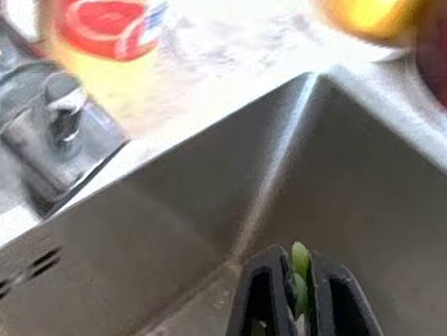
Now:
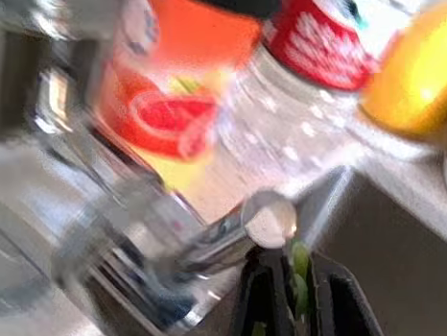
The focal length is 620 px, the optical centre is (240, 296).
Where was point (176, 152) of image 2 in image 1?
[114, 53]
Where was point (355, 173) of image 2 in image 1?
[321, 78]
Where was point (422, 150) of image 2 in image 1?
[385, 51]
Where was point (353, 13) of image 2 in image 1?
out of view
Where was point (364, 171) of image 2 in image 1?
[329, 75]
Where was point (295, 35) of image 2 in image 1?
out of view
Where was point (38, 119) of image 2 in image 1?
out of view
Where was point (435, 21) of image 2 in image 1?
out of view
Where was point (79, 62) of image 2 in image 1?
out of view
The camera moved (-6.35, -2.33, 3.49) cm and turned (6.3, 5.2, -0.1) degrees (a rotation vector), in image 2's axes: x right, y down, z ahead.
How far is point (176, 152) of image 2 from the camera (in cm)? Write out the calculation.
Match in image 1: (114, 53)
Lens distortion: small
Without the rotation = (114, 53) rotated by (-6.3, -5.2, 0.1) degrees = (60, 124)
Disparity in x = 60 - 176 = -116 px
Pixels from centre = 60 - 240 = -180 px
Depth = (focal length * move right - pixels from centre * move ahead) / disparity = (620 * (-6.35) - (-180) * 3.49) / (-116) = (-3937 - (-628.2)) / (-116) = -3308.8 / (-116) = 28.5 cm
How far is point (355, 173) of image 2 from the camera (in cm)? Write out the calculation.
Match in image 1: (321, 78)
Lens distortion: small
Without the rotation = (321, 78) rotated by (-6.3, -5.2, 0.1) degrees = (263, 153)
Disparity in x = 263 - 355 = -92 px
Pixels from centre = 263 - 240 = 23 px
Depth = (focal length * move right - pixels from centre * move ahead) / disparity = (620 * (-6.35) - 23 * 3.49) / (-92) = (-3937 - 80.27) / (-92) = -4017.27 / (-92) = 43.7 cm
